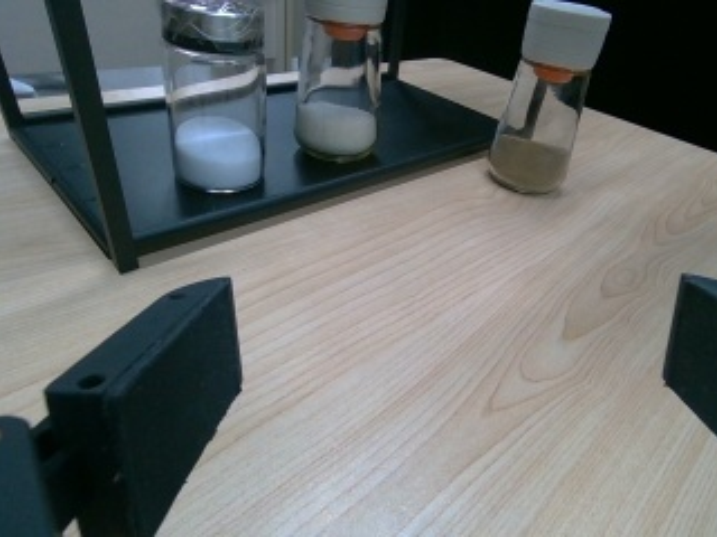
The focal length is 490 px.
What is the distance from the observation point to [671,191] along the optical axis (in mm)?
438

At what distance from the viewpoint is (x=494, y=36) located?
34.88 inches

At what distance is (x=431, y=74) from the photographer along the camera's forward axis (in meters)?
0.692

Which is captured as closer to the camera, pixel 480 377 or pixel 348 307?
pixel 480 377

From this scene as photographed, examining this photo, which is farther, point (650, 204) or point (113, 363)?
point (650, 204)

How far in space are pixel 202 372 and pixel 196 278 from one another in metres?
0.180

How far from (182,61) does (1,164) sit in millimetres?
157

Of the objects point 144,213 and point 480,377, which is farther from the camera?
point 144,213

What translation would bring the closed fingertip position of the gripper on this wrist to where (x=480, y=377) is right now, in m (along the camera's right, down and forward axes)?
(0.036, 0.043, 0.107)

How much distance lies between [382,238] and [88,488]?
0.254m

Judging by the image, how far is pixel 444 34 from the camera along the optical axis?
99.5 centimetres

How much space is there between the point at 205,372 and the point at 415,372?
0.146 m

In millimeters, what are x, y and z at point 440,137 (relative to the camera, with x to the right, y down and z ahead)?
(76, -121, 443)

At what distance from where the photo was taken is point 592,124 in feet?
1.895

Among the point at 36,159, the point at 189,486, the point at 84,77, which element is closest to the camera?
the point at 189,486

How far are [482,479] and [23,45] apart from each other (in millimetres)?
1695

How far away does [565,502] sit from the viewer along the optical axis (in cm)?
17.1

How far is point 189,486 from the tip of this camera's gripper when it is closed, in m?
0.113

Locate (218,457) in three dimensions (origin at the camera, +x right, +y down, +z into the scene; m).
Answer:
(-0.049, 0.066, 0.174)

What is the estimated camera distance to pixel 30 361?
201 millimetres

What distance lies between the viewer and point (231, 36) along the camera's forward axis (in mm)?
271

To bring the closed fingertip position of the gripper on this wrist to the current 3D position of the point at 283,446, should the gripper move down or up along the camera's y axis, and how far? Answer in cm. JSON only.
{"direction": "down", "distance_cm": 5.8}

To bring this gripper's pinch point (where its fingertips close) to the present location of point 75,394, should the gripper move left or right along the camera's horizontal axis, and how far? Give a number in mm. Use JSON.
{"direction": "left", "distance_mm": 54}

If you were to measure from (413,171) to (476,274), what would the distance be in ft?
0.444

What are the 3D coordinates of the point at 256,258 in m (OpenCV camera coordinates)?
(-0.056, -0.006, 0.275)

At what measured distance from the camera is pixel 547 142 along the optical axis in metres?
0.362

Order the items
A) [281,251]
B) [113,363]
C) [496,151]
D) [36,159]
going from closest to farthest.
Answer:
[113,363] → [281,251] → [36,159] → [496,151]
